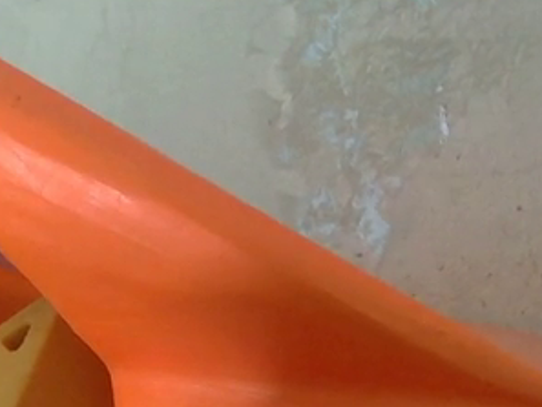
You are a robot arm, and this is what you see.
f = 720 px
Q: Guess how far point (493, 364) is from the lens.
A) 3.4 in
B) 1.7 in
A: A) 3.4 in
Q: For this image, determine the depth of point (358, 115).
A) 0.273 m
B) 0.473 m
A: A) 0.273 m
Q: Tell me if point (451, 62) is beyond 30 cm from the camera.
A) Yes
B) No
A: B) No
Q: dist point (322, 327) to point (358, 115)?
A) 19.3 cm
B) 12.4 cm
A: A) 19.3 cm
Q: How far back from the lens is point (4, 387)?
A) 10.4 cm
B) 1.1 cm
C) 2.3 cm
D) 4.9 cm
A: A) 10.4 cm
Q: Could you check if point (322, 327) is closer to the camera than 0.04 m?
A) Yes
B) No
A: B) No
